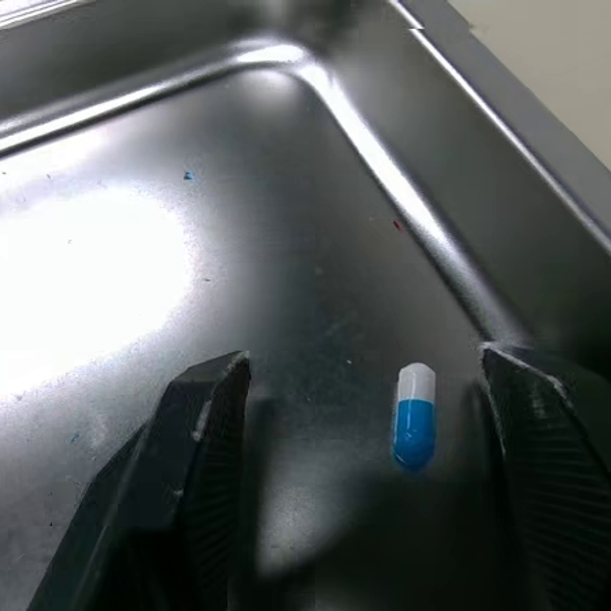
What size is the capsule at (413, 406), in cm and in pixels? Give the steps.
Physical size ≈ 2.1 cm
Edge pixels: (413, 363), (413, 470)
Apparent size = 470 - 363 = 107 px
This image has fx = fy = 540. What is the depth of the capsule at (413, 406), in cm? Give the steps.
Distance = focal length · physical size / apparent size = 540 · 2.1 / 107 = 10.6 cm
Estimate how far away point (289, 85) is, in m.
0.147
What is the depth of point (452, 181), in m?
0.114
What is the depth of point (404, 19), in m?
0.124
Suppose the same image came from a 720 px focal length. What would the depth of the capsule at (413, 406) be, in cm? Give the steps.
Distance = focal length · physical size / apparent size = 720 · 2.1 / 107 = 14.1 cm
